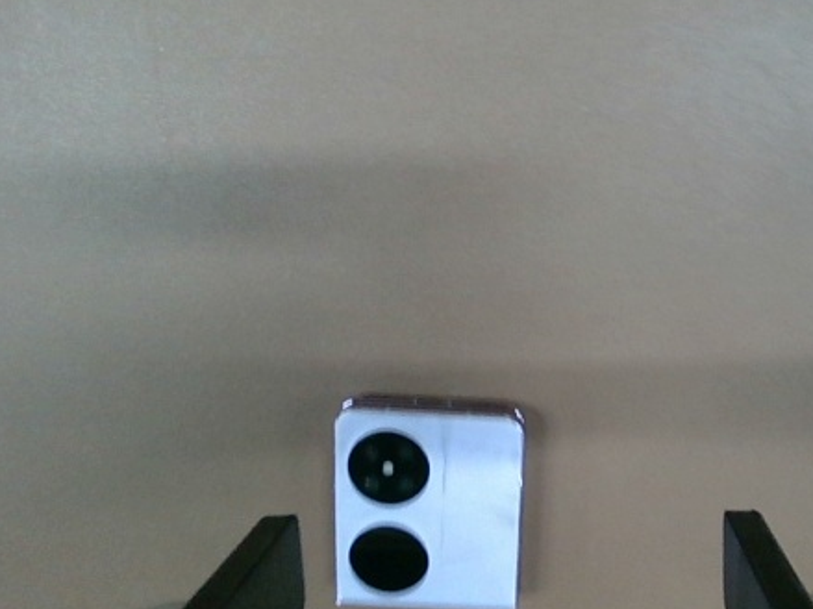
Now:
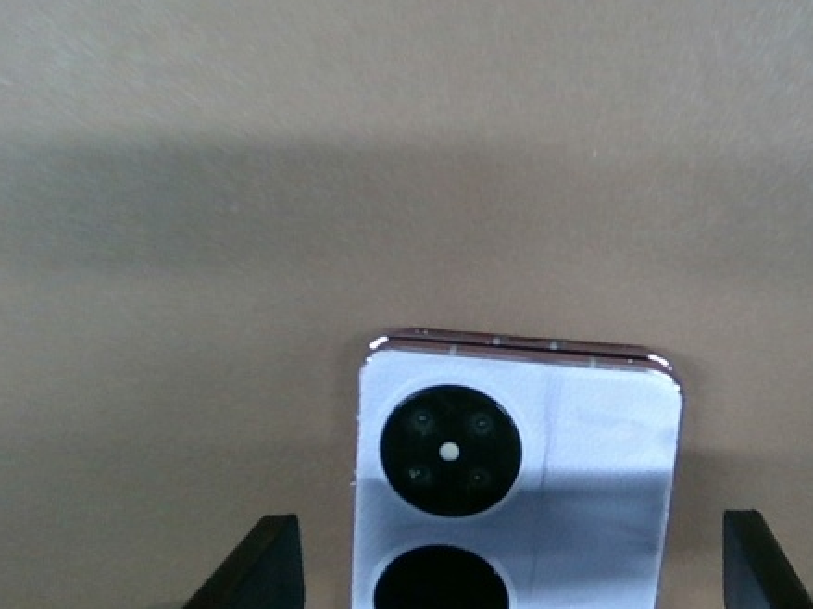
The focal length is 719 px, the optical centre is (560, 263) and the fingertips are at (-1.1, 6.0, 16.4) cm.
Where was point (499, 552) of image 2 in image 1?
[421, 528]
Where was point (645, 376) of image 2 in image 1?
[501, 423]
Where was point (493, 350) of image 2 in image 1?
[412, 410]
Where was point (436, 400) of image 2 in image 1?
[378, 439]
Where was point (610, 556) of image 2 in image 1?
[487, 529]
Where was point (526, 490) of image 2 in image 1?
[434, 491]
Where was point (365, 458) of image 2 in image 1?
[339, 472]
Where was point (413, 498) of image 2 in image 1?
[368, 495]
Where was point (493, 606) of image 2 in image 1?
[419, 561]
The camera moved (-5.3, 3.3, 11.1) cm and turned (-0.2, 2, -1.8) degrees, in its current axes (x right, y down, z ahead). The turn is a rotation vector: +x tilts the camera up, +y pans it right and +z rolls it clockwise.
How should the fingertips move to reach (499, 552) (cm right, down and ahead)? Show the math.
Match in image 1: (421, 528)
Lens distortion: small
With the camera's turn undone = (421, 528) rotated by (0.2, -2, 1.8) degrees = (387, 522)
Disparity in x = 387 − 499 = -112 px
Pixels from centre = 387 − 560 = -173 px
Depth = (focal length × move right − pixels from centre × move ahead) ÷ disparity = (719 × (-5.3) − (-173) × 11.1) ÷ (-112) = (-3810.7 − (-1920.3)) ÷ (-112) = -1890.4 ÷ (-112) = 16.9 cm
Right of the camera = (x − centre x) × depth ÷ focal length = (499 − 560) × 16.9 ÷ 719 = -1.4 cm
Down from the camera = (y − centre y) × depth ÷ focal length = (552 − 263) × 16.9 ÷ 719 = 6.8 cm
From the fingertips = (right, down, depth) − fingertips = (-1.4, 6.8, 16.9) − (-1.1, 6.0, 16.4) = (-0.3, 0.8, 0.5) cm
Between the fingers? yes
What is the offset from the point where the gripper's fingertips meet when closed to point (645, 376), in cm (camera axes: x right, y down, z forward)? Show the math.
Match in image 1: (501, 423)
Lens distortion: small
With the camera's turn undone = (501, 423) rotated by (0.2, -2, 1.8) degrees = (471, 419)
Disparity in x = 471 − 645 = -174 px
Pixels from centre = 471 − 560 = -89 px
Depth = (focal length × move right − pixels from centre × move ahead) ÷ disparity = (719 × (-5.3) − (-89) × 11.1) ÷ (-174) = (-3810.7 − (-987.9)) ÷ (-174) = -2822.8 ÷ (-174) = 16.2 cm
Right of the camera = (x − centre x) × depth ÷ focal length = (645 − 560) × 16.2 ÷ 719 = 1.9 cm
Down from the camera = (y − centre y) × depth ÷ focal length = (376 − 263) × 16.2 ÷ 719 = 2.5 cm
From the fingertips = (right, down, depth) − fingertips = (1.9, 2.5, 16.2) − (-1.1, 6.0, 16.4) = (3.0, -3.5, -0.2) cm
Between the fingers? no
